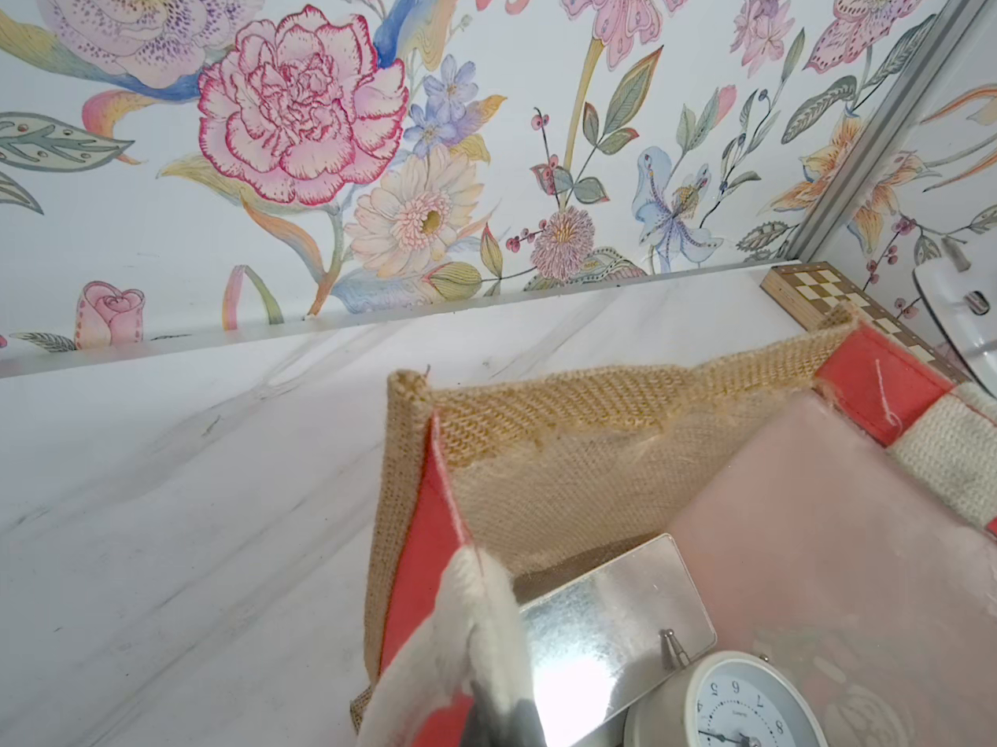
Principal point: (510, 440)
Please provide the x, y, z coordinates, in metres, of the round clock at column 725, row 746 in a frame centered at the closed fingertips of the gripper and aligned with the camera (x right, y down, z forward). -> (0.088, 0.067, 0.118)
